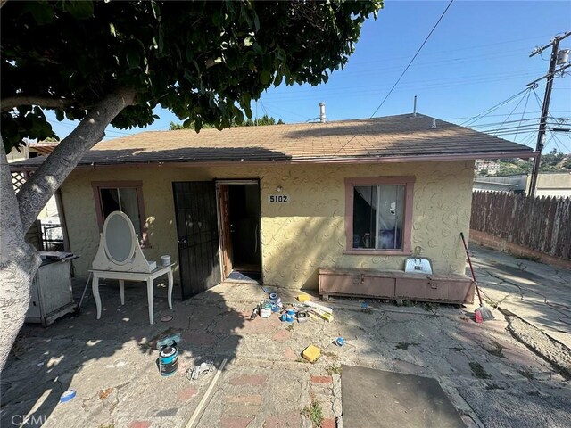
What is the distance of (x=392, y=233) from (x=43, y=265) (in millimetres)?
6457

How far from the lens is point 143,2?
7.55 ft

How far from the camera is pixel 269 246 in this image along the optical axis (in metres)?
5.68

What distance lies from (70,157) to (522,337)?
6.25 meters

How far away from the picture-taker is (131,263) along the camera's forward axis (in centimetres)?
433

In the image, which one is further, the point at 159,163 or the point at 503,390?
the point at 159,163

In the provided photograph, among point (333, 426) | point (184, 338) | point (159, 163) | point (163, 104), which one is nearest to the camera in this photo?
point (333, 426)

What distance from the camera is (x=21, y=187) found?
170 centimetres

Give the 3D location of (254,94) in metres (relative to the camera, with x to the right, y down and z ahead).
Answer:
(-0.42, -1.61, 3.35)

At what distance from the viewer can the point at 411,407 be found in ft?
8.70

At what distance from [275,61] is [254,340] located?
3750 millimetres

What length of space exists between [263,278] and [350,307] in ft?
6.75

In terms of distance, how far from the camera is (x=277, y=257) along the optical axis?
5680 mm

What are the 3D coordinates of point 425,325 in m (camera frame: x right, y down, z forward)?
(2.36, 1.88, 4.17)

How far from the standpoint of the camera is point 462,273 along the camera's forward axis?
5051 millimetres

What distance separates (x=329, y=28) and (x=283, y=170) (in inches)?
112

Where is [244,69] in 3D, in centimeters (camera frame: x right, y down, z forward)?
(-48, -173, 295)

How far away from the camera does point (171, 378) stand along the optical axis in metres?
3.07

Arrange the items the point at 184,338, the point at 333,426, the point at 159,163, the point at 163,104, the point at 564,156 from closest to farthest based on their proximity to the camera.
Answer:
the point at 333,426 → the point at 163,104 → the point at 184,338 → the point at 159,163 → the point at 564,156

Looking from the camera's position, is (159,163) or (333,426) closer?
(333,426)

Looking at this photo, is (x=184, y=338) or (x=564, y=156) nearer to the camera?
(x=184, y=338)

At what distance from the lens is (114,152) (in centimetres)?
620

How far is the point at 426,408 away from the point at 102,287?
671 centimetres
